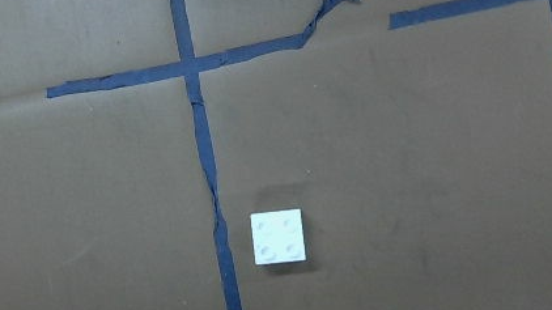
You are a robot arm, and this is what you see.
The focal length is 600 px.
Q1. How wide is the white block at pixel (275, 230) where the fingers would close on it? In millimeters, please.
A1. Edge to edge, the white block at pixel (275, 230) spans 31 mm.

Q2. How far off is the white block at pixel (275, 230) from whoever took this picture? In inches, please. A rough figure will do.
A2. The range from the camera to the white block at pixel (275, 230) is 15 in.

